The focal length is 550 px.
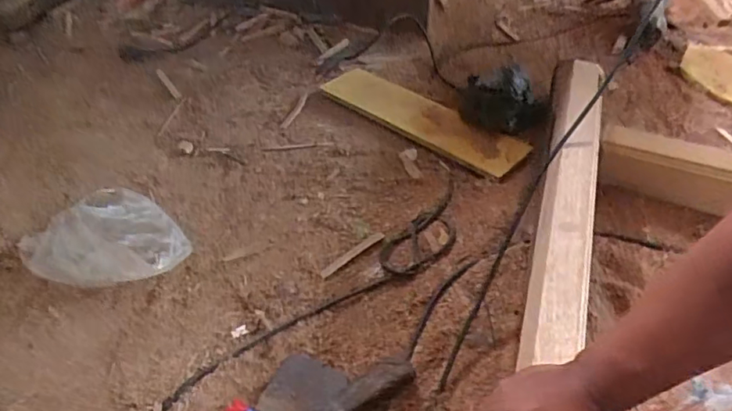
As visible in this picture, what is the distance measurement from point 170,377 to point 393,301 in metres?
0.331

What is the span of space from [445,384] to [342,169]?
1.550ft

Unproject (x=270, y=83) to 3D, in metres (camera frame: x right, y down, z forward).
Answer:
(-0.220, -0.283, 1.272)

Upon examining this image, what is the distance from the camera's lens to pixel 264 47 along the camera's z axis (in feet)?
4.448

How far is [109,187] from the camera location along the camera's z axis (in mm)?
1024

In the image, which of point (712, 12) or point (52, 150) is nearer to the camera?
point (52, 150)

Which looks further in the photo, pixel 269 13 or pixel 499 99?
pixel 269 13

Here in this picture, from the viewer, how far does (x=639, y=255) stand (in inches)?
34.33

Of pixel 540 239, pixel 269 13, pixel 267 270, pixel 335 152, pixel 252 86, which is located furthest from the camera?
pixel 269 13

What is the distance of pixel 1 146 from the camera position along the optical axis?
1.140 meters

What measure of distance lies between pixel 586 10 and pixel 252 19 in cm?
90.6

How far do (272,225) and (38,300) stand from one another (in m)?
0.383

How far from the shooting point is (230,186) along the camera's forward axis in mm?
1031

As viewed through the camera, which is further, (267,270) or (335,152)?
(335,152)

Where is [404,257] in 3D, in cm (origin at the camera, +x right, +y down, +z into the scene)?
(6.2, 8.3, 87.5)

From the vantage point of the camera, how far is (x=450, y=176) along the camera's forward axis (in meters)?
1.017

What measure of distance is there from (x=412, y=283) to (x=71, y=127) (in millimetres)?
839

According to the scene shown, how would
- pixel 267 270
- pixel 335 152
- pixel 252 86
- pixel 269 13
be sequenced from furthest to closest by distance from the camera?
pixel 269 13
pixel 252 86
pixel 335 152
pixel 267 270

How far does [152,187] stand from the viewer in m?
1.042

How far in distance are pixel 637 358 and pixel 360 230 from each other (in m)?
0.530

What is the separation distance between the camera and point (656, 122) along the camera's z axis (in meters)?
1.134

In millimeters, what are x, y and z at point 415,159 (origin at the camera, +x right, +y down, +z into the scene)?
(95, -89, 1052)

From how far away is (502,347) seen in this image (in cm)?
76.9
